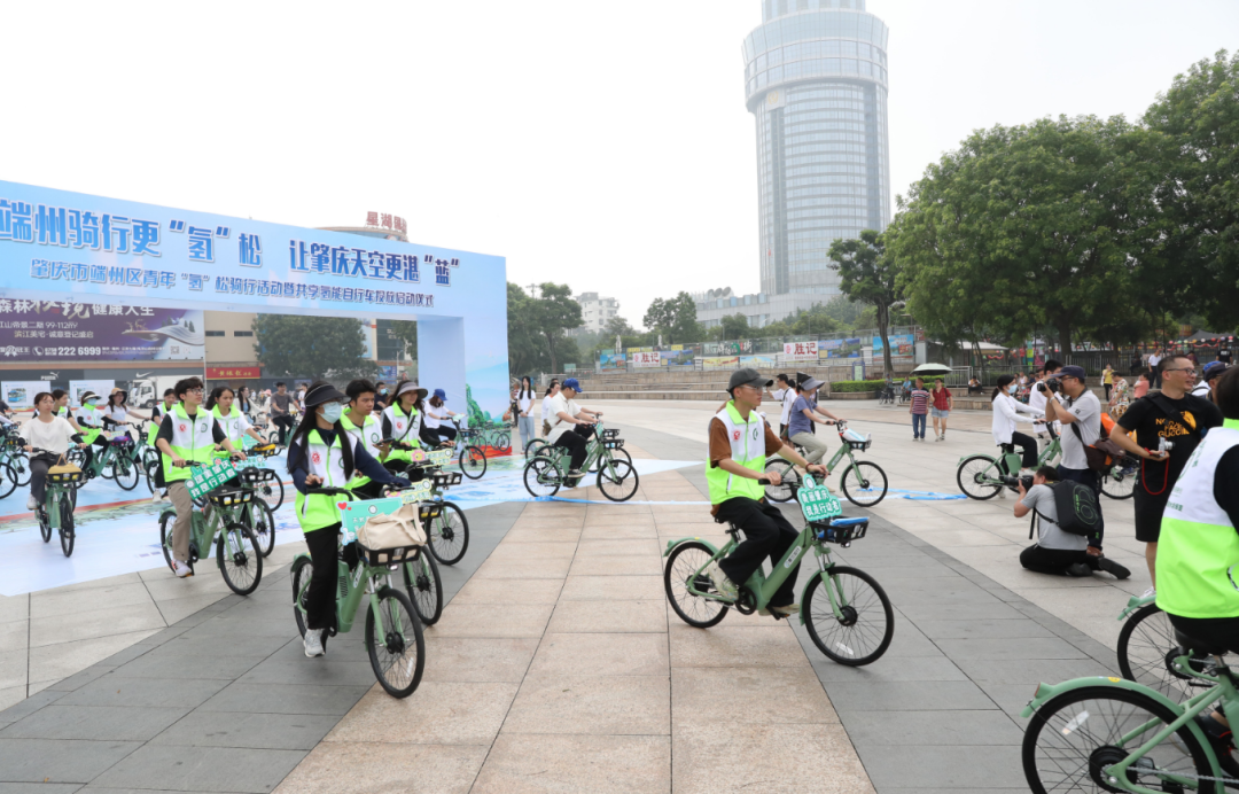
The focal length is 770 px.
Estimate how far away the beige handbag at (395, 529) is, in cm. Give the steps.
Edge pixels: (356, 533), (421, 524)
Real size ≈ 34.1 cm
Size in the image = √((421 - 356)² + (533 - 524)²) = 66 px
Depth = focal length · real size / size in the image = 770 · 34.1 / 66 = 397.8 cm
